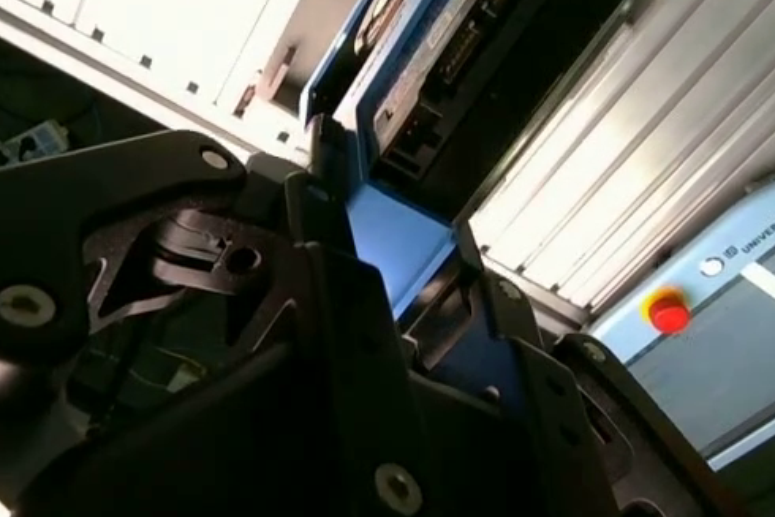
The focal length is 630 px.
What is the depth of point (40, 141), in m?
1.439
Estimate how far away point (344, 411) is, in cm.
7.2
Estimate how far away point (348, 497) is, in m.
0.064
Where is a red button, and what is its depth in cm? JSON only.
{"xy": [668, 312], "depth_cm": 50.6}
